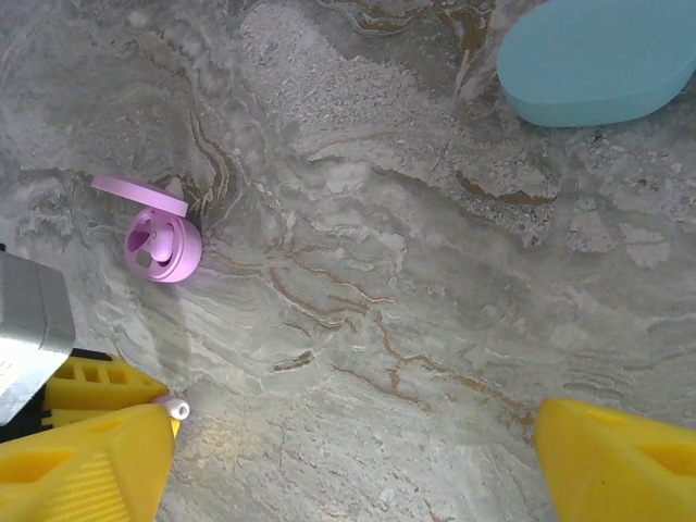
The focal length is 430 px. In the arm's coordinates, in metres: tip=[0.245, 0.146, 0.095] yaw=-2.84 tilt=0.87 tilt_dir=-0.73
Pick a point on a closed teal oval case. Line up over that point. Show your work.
Closed teal oval case: pixel (598, 60)
Going straight down, the gripper lands at: (464, 404)
Error right in the picture ≈ 0.062 m
Error up in the picture ≈ 0.105 m
Picture right, in the arm's axes = (cos(yaw), sin(yaw)) = (cos(-2.84), sin(-2.84)) = (-0.955, -0.297)
Picture up, in the arm's axes = (-sin(yaw), cos(yaw)) = (0.297, -0.955)
Move = error right · picture right + error up · picture up = 0.062 · (-0.955, -0.297) + 0.105 · (0.297, -0.955) = (-0.028, -0.119) m
Goal = tip + move = (0.245, 0.146) + (-0.028, -0.119) = (0.217, 0.027) m
Distance to move = √((-0.028)² + (-0.119)²) = 0.122 m
Lined up before moving (within 0.02 m)? 0.122 ≥ 0.02, so no
